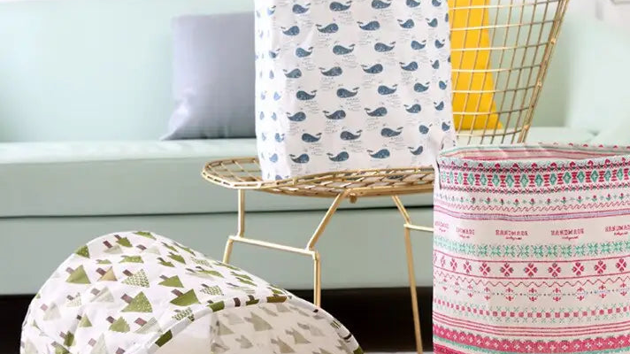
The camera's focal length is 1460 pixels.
**How far away from the viewer does the yellow throw pillow @ (471, 59) sit? Tell me briefly.**
Close to 13.0 feet.

**Which of these two is further from the camera: the gray throw pillow @ (213, 77), the pink patterned storage basket @ (557, 299)? Tell me briefly.**
It would be the gray throw pillow.

**From the yellow throw pillow @ (471, 59), how far is the pink patterned storage basket @ (557, 299)? Tell me briefly.**
Around 5.4 feet, point to point.

